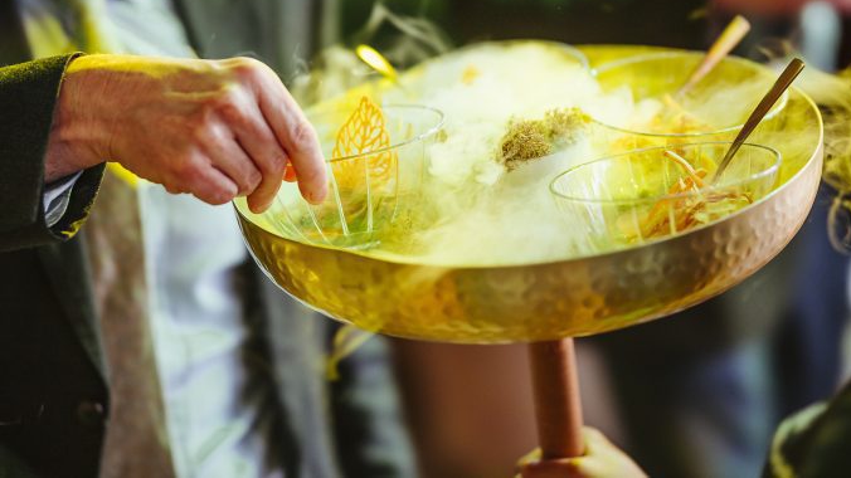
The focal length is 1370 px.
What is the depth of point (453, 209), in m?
0.838
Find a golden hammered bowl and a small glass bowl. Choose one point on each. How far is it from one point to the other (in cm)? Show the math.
Golden hammered bowl: at (554, 283), depth ~ 72.7 cm
Small glass bowl: at (661, 193), depth ~ 84.8 cm
Offset in the image plane ~ 8.7 cm
Depth offset = 84.8 - 72.7 = 12.1 cm
Distance = sqrt(offset in the image plane**2 + depth offset**2) = sqrt(8.7**2 + 12.1**2) = 14.9 cm
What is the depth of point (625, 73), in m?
1.007
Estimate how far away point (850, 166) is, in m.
0.952
